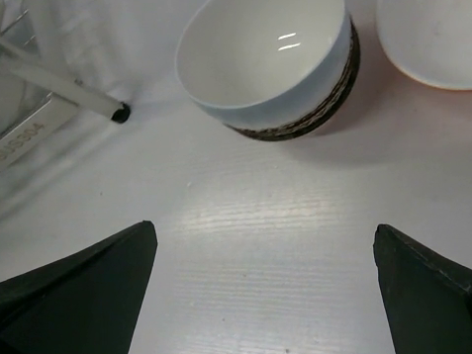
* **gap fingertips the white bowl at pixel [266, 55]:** 178 mm.
